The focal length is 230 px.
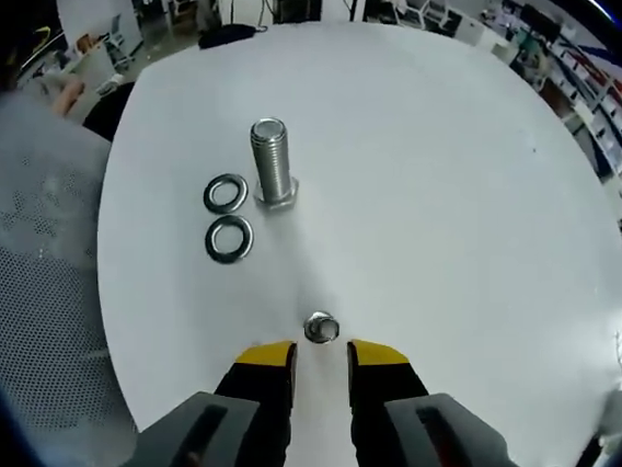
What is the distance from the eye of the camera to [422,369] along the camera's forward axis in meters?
0.12

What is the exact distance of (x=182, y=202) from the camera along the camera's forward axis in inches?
6.52

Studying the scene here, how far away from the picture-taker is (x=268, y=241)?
0.508 ft

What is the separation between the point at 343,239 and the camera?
0.16 meters

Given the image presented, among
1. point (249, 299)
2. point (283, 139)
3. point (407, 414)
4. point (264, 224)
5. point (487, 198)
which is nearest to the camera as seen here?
point (407, 414)

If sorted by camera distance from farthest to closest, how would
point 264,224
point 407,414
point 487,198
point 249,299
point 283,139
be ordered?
point 487,198 → point 264,224 → point 249,299 → point 283,139 → point 407,414

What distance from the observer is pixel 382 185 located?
176 mm

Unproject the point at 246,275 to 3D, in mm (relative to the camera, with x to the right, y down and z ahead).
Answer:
(-42, 27, 145)

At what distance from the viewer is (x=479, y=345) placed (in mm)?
127

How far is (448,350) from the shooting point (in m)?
0.13

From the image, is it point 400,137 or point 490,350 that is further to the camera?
point 400,137

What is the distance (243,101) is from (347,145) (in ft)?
0.42

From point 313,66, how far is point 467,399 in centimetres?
39.6

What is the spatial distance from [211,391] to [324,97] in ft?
0.93

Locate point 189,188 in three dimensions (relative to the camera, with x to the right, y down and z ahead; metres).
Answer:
(-0.100, -0.038, 0.171)

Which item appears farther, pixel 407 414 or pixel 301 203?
pixel 301 203

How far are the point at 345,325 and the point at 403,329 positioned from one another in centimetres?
4.0

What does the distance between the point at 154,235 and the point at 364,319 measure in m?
0.17

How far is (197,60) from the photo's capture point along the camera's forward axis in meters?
0.28

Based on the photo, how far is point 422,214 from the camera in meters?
0.17

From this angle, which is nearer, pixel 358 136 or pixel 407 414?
pixel 407 414

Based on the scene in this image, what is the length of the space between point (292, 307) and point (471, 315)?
134 mm

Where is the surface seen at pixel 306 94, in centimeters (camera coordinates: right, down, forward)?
(-0.5, -15.3, 22.3)
